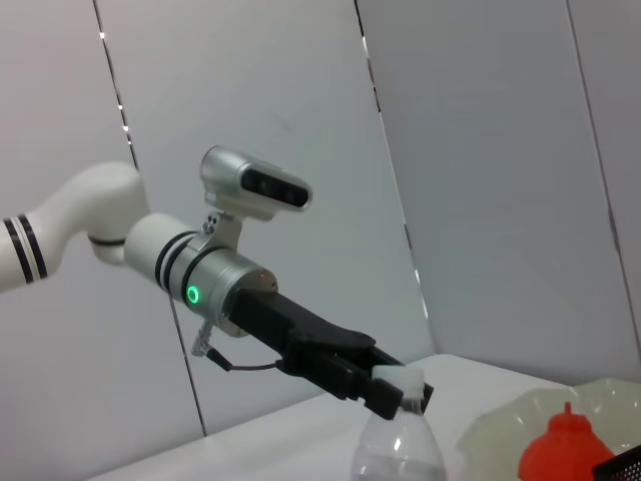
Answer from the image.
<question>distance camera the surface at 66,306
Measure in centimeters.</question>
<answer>83.7 centimetres</answer>
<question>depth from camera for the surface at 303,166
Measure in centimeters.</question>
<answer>96.1 centimetres</answer>
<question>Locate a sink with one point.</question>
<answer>I can't tell, because I don't see any sink.</answer>
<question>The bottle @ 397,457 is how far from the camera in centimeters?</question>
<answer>44.3 centimetres</answer>
